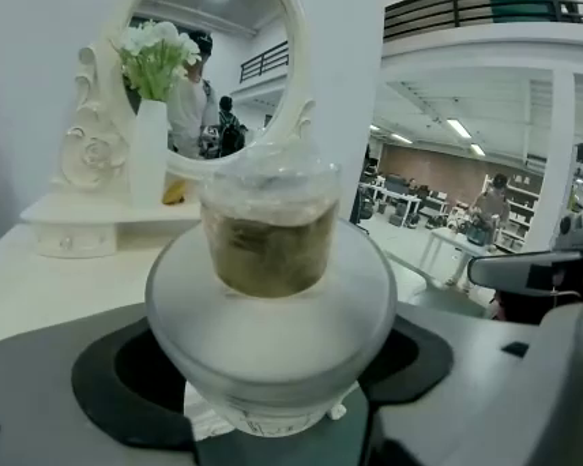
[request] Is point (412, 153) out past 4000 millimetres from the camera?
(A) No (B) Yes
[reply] (B)
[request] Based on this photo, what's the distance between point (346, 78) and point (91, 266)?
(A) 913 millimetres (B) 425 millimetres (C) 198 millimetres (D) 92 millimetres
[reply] (A)
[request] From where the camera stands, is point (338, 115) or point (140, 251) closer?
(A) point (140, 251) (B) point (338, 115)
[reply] (A)
